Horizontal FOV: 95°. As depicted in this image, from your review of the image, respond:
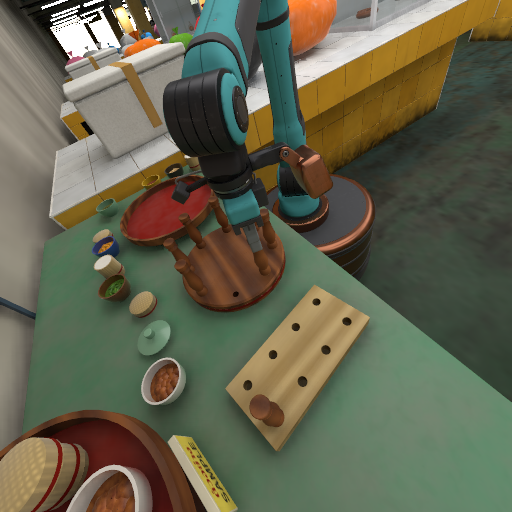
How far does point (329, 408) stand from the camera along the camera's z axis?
377mm

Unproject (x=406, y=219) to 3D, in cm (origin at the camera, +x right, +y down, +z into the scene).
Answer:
(95.8, -23.2, 149.6)

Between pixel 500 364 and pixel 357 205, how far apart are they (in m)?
0.845

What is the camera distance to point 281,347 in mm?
429

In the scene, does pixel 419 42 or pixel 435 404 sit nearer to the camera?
pixel 435 404

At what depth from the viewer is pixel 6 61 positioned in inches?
86.90

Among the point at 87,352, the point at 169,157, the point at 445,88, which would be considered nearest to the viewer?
the point at 87,352

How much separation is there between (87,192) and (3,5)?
686.5 cm

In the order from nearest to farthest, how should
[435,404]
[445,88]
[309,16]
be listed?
[435,404] < [309,16] < [445,88]

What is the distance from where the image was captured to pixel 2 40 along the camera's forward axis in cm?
258.2

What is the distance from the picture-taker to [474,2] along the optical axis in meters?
1.470

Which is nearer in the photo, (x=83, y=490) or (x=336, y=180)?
(x=83, y=490)

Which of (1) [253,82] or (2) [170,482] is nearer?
(2) [170,482]

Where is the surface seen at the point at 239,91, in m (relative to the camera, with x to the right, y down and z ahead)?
(-0.019, -0.187, 0.268)

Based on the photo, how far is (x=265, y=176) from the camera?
163.9cm

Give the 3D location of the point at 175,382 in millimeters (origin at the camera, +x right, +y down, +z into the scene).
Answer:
(-149, 234, 435)

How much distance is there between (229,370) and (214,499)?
17.7cm

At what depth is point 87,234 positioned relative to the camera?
2.978ft

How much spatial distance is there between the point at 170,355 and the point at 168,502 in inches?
11.12

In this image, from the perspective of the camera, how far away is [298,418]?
35.6cm

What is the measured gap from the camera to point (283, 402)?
0.374 m

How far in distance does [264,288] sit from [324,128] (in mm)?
1581

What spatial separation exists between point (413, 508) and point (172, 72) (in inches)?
60.93
